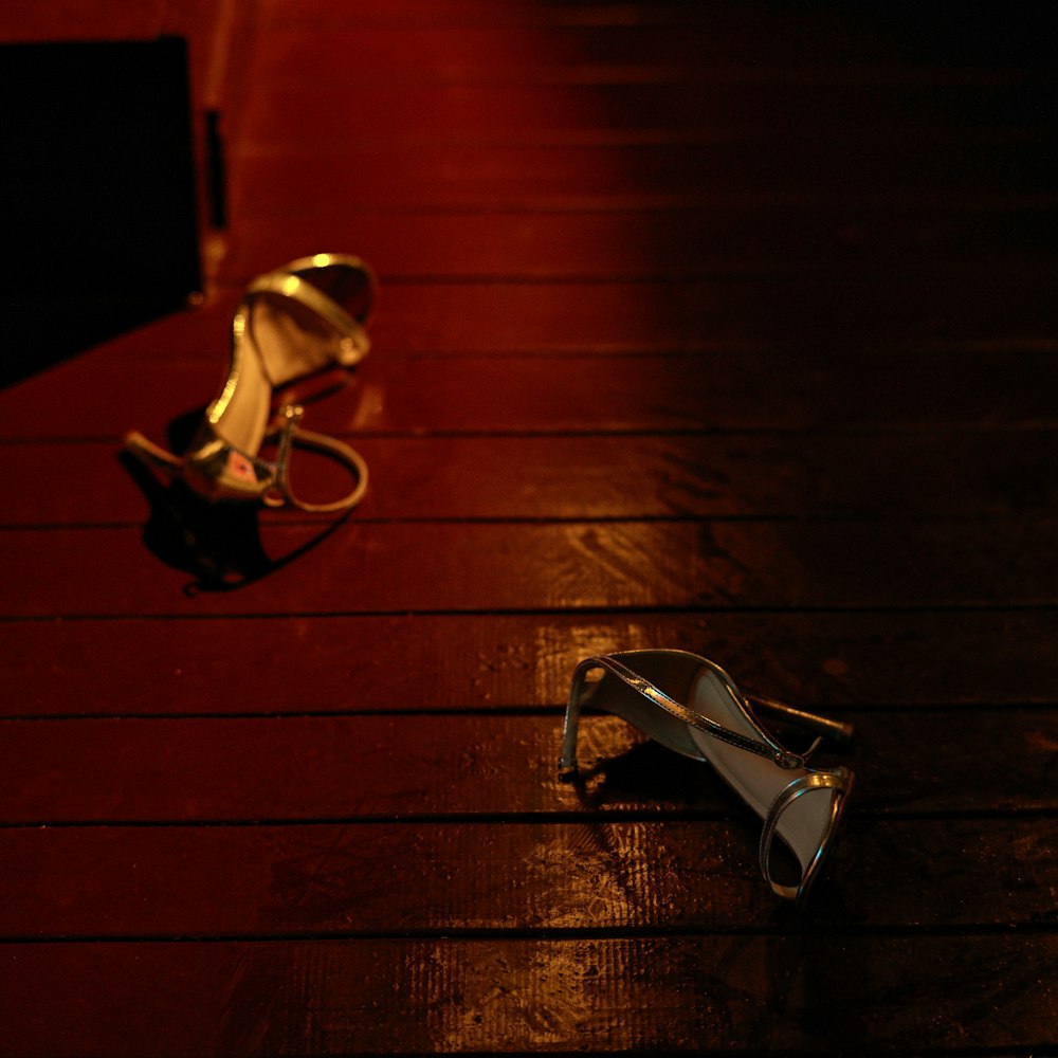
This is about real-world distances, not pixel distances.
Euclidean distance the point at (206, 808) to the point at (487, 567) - 28.5cm.
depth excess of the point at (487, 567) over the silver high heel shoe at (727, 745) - 16.9cm.
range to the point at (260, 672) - 120.6cm.
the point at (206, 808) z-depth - 112.3cm.
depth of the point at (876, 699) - 119.7cm.
